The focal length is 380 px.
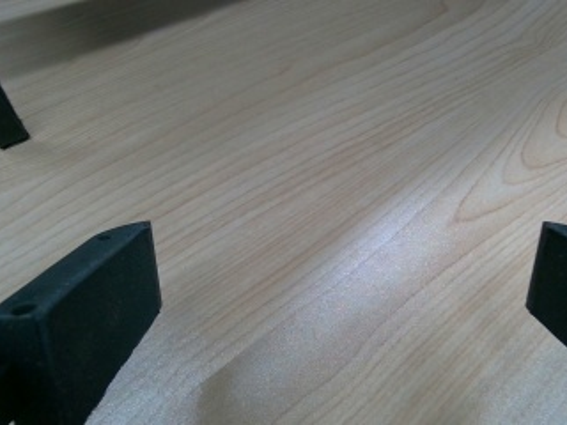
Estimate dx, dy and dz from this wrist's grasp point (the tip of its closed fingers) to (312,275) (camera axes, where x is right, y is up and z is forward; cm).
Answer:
(-0.6, -1.4, 1.6)

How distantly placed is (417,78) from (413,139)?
4.6 centimetres

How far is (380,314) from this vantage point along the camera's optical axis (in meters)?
0.118

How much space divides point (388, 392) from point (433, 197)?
74mm

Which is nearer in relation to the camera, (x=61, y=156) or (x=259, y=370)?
(x=259, y=370)

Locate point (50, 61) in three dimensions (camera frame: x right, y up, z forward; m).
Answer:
(-0.133, 0.087, 0.224)

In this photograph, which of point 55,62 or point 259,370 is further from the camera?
point 55,62

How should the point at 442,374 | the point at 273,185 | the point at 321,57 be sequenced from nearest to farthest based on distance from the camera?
the point at 442,374 < the point at 273,185 < the point at 321,57

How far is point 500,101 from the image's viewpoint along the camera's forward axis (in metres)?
0.177

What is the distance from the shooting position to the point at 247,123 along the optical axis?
179 millimetres

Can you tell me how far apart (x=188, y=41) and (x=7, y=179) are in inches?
4.87

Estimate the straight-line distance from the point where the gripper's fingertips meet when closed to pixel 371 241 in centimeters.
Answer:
2.8

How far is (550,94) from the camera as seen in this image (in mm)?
178

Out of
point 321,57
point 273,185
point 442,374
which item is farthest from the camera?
point 321,57

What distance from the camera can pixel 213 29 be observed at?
0.238 metres

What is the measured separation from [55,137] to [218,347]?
5.15 inches

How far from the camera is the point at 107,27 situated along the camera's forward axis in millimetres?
248

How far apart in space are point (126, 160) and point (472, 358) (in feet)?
0.494

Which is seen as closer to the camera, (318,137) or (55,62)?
(318,137)

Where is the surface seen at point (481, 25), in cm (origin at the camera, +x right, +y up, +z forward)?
(11.8, 11.2, 22.2)

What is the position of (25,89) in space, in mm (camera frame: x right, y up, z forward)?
(-135, 65, 207)

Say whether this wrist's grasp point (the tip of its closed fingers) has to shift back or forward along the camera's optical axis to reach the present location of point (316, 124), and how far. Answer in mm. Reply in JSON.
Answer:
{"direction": "forward", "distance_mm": 63}

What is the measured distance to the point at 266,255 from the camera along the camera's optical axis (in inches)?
5.28

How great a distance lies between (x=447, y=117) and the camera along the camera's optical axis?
0.566 ft

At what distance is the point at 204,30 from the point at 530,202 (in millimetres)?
203

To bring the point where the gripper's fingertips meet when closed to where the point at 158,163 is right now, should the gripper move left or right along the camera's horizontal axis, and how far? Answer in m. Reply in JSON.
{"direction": "left", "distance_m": 0.069}

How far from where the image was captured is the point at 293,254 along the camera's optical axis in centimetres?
13.4
